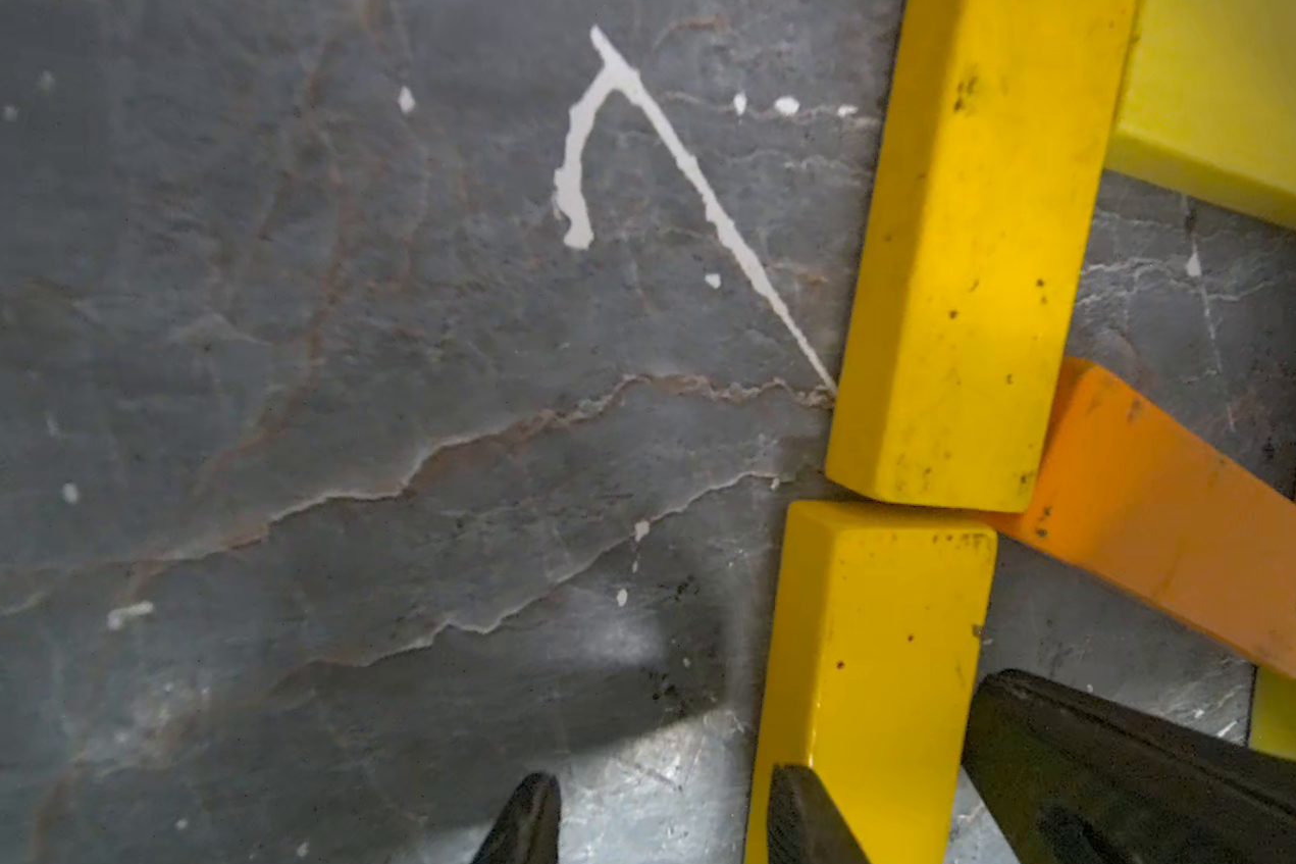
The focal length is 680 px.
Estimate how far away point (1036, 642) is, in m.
0.130
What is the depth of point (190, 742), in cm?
8.4
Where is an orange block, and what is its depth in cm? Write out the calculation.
Position in the image: (1148, 511)
Edges: (1139, 598), (1216, 450)
Span in pixels = √((1216 − 1139)² + (598 − 450)²) = 167 px
Real span ≈ 2.7 cm
Depth = focal length × real span ÷ span in pixels = 680 × 2.7 ÷ 167 = 11.0 cm
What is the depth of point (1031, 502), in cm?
10.4
